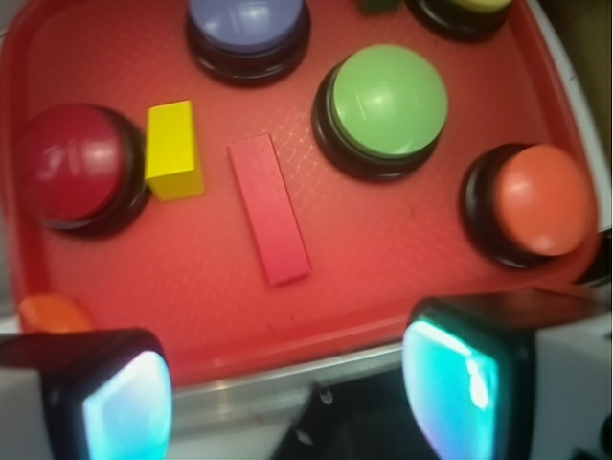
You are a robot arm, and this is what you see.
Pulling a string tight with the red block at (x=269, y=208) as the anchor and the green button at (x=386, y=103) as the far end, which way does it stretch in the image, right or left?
right
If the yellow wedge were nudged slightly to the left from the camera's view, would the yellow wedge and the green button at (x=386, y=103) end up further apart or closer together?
further apart
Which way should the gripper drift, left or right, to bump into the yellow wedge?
left
